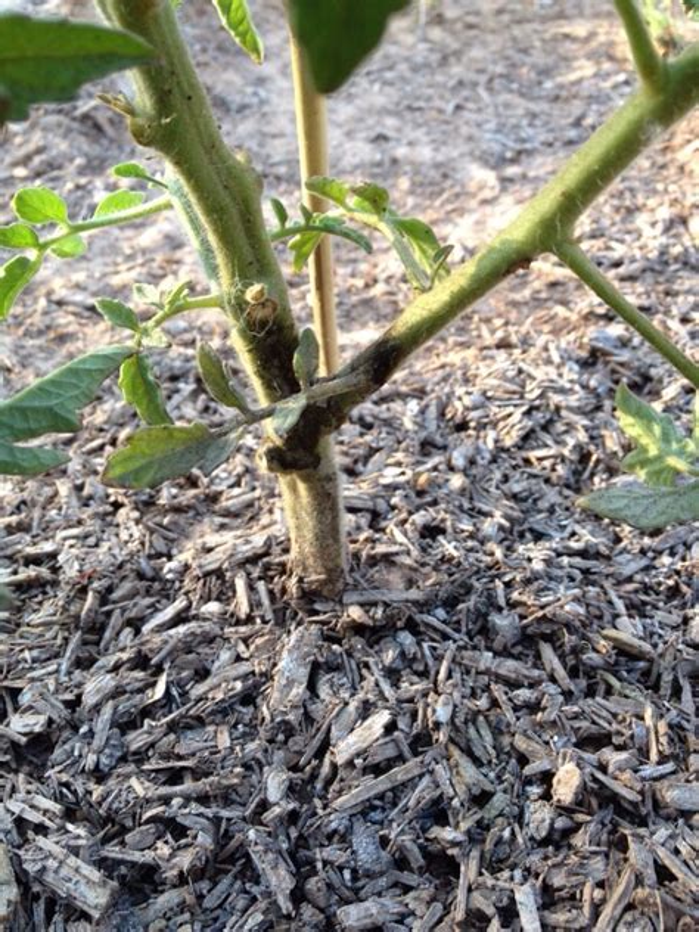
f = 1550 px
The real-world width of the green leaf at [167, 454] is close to 0.6 inches.
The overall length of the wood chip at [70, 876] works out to 1.4 inches.
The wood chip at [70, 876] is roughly 0.6 inches across.
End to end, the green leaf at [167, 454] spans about 1.7 inches.
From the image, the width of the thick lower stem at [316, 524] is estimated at 0.8 inches.
